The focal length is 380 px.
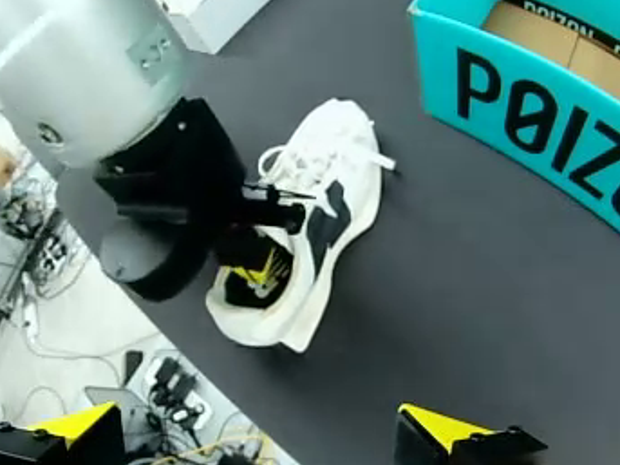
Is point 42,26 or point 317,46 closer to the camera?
point 42,26

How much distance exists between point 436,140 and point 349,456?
0.359 m

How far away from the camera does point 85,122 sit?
0.485 ft

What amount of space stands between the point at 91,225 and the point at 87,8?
1.721 feet

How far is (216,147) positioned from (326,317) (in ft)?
0.750

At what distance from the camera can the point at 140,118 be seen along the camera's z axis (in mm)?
161

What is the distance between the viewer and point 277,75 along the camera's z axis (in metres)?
0.546

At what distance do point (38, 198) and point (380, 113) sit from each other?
6.866 ft

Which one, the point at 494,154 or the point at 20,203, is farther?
the point at 20,203

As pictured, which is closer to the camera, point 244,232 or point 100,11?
point 100,11

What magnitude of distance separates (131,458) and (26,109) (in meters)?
1.188

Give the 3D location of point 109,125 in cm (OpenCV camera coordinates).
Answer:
(-9.0, -5.2, 15.4)

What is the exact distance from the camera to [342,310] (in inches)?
15.34

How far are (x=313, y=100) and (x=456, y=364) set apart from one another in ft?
1.224

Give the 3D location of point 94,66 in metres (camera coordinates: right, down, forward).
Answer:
(-0.088, -0.075, 0.135)

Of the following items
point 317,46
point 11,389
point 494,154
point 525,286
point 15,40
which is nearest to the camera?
point 15,40

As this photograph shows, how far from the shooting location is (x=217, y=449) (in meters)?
0.982

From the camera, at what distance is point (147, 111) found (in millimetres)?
162

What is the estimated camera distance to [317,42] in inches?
21.61

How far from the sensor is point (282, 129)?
1.645 feet

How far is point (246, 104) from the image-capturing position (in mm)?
541

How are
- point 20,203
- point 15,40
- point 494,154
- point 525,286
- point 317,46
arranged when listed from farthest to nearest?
point 20,203 > point 317,46 > point 494,154 > point 525,286 > point 15,40

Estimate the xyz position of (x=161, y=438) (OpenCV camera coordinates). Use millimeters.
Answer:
(-462, 653, 1026)
